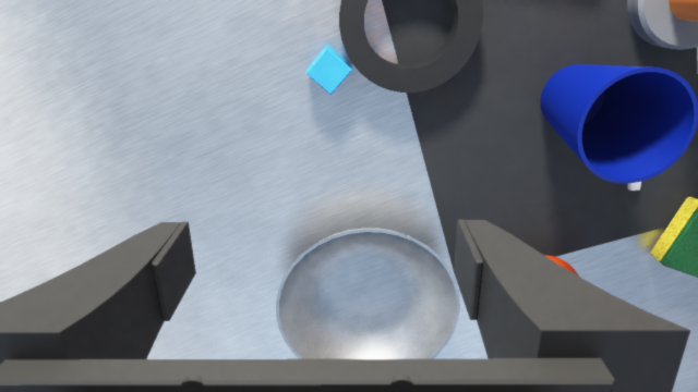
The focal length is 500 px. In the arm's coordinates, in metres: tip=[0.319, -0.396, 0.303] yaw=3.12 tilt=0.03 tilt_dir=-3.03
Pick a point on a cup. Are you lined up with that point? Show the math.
Cup: at (622, 118)
Where the gripper would land: (333, 79)
Error right in the image ≈ 0.244 m
Error up in the image ≈ -0.034 m
Image right, in the arm's axes = (cos(yaw), sin(yaw)) = (cos(3.12), sin(3.12)) = (-1.000, 0.022)
Image up, in the arm's axes = (-sin(yaw), cos(yaw)) = (-0.022, -1.000)
Move = error right × image right + error up × image up = 0.244 × (-1.000, 0.022) + (-0.034) × (-0.022, -1.000) = (-0.243, 0.039) m
Target = tip + move = (0.319, -0.396) + (-0.243, 0.039) = (0.076, -0.357) m
Length of the move = √((-0.243)² + 0.039²) = 0.246 m
Lined up (within 0.02 m)? 0.246 ≥ 0.02, so no
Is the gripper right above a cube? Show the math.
Cube: at (328, 70)
Where the gripper would land: (333, 79)
Error right in the image ≈ -0.003 m
Error up in the image ≈ 0.008 m
Image right, in the arm's axes = (cos(yaw), sin(yaw)) = (cos(3.12), sin(3.12)) = (-1.000, 0.022)
Image up, in the arm's axes = (-sin(yaw), cos(yaw)) = (-0.022, -1.000)
Move = error right × image right + error up × image up = -0.003 × (-1.000, 0.022) + 0.008 × (-0.022, -1.000) = (0.003, -0.008) m
Target = tip + move = (0.319, -0.396) + (0.003, -0.008) = (0.322, -0.404) m
Length of the move = √(0.003² + (-0.008)²) = 0.009 m
Lined up (within 0.02 m)? 0.009 < 0.02, so yes
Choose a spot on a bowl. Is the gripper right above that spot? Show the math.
Bowl: at (368, 298)
Where the gripper would land: (333, 79)
Error right in the image ≈ 0.031 m
Error up in the image ≈ -0.232 m
Image right, in the arm's axes = (cos(yaw), sin(yaw)) = (cos(3.12), sin(3.12)) = (-1.000, 0.022)
Image up, in the arm's axes = (-sin(yaw), cos(yaw)) = (-0.022, -1.000)
Move = error right × image right + error up × image up = 0.031 × (-1.000, 0.022) + (-0.232) × (-0.022, -1.000) = (-0.026, 0.233) m
Target = tip + move = (0.319, -0.396) + (-0.026, 0.233) = (0.293, -0.163) m
Length of the move = √((-0.026)² + 0.233²) = 0.234 m
Lined up (within 0.02 m)? 0.234 ≥ 0.02, so no
